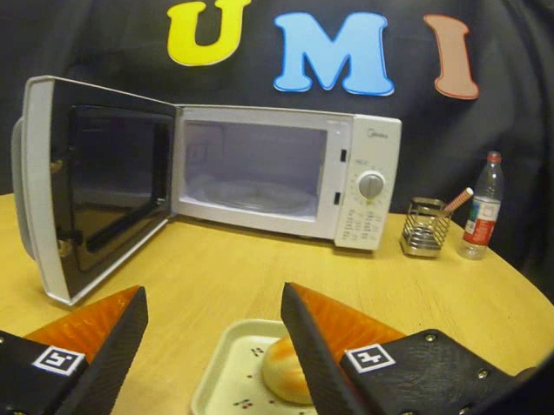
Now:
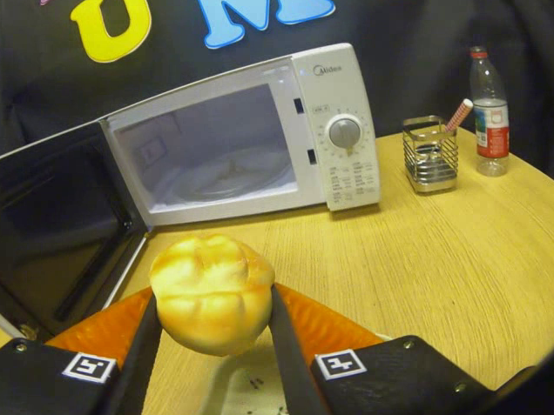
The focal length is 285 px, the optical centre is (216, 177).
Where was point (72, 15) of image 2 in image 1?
[170, 11]
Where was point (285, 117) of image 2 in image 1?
[329, 161]
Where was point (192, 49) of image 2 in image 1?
[261, 84]
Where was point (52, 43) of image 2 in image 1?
[140, 27]
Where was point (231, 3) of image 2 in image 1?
[310, 57]
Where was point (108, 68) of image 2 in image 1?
[179, 70]
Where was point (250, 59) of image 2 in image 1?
[314, 108]
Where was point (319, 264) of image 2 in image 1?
[316, 281]
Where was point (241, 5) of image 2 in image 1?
[318, 62]
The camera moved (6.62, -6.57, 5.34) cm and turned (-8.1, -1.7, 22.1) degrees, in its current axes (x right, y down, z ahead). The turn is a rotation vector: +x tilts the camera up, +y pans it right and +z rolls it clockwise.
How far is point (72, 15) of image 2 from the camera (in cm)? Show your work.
Same point in image 1: (170, 11)
Lens distortion: too large to triangulate
Estimated depth ≈ 70.1 cm
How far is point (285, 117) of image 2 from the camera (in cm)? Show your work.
Same point in image 1: (329, 161)
Lens distortion: too large to triangulate
Estimated depth ≈ 35.5 cm
